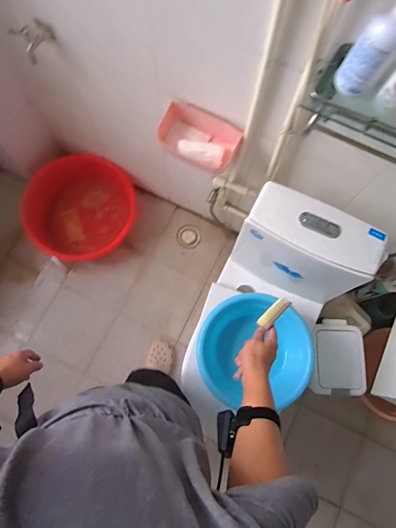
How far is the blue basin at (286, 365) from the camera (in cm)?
111.4
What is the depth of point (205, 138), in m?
1.010
